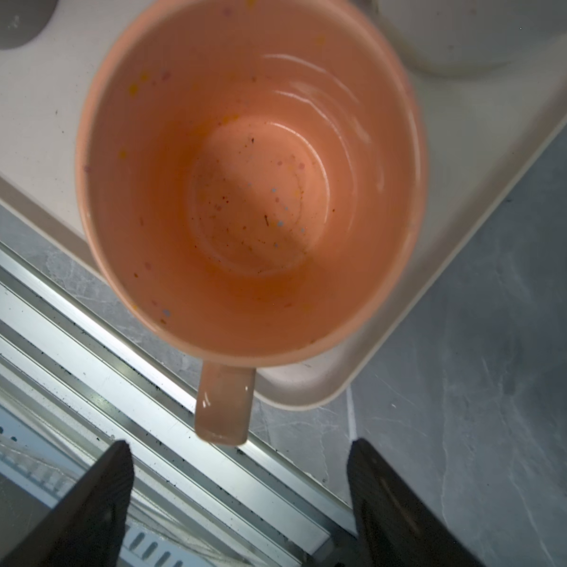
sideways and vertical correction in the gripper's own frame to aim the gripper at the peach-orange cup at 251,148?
Right: 1 centimetre / up: 7 centimetres.
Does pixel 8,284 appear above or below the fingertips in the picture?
In the picture, pixel 8,284 is above the fingertips.
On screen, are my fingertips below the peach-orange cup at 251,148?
Yes.
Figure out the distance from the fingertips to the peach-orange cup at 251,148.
About 12 centimetres.
